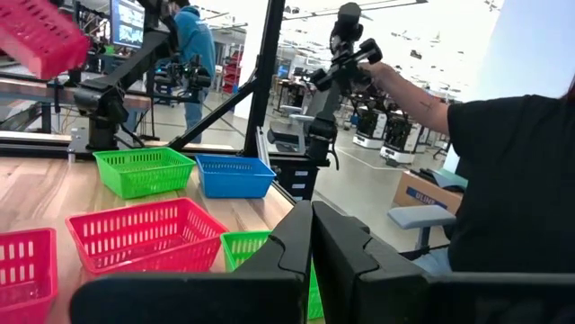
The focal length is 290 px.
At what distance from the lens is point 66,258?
351 mm

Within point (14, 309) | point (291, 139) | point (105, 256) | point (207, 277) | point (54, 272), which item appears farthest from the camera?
point (291, 139)

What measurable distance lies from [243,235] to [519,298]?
0.357m

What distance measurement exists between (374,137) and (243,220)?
12.518 ft

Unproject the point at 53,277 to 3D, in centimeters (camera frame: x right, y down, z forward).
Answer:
(-20.8, 10.0, 25.3)

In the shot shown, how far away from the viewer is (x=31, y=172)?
21.00 inches

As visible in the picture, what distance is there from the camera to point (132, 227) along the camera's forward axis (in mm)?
385

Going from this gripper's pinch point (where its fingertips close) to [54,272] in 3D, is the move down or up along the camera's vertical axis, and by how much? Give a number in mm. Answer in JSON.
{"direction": "down", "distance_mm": 78}

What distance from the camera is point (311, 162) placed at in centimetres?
96.1

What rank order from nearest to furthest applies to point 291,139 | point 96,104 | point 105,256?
1. point 105,256
2. point 96,104
3. point 291,139

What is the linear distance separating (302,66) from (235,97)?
3566 mm

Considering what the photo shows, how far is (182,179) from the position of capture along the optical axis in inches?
23.36

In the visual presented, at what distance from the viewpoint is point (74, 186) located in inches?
20.30

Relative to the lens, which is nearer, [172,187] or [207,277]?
[207,277]

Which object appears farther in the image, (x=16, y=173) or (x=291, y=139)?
(x=291, y=139)

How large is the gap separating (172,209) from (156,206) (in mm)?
25

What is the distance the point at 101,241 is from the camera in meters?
0.365

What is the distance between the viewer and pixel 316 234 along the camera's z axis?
0.288ft

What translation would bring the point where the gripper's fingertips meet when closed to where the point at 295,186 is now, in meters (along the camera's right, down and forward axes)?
(0.009, 0.057, 0.885)

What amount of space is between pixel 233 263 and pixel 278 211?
0.845 ft

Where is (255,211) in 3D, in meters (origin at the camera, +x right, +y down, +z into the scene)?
(-0.066, 0.093, 0.570)

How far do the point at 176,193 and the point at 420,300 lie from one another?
0.594 m

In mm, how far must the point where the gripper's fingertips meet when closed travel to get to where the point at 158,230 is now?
369

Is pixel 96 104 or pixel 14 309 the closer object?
pixel 14 309

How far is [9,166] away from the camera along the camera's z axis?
21.20 inches

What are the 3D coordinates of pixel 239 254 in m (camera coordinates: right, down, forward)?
(-0.065, 0.116, 0.377)

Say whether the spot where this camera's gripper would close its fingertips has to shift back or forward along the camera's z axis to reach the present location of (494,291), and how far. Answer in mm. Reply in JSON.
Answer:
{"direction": "back", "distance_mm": 75}
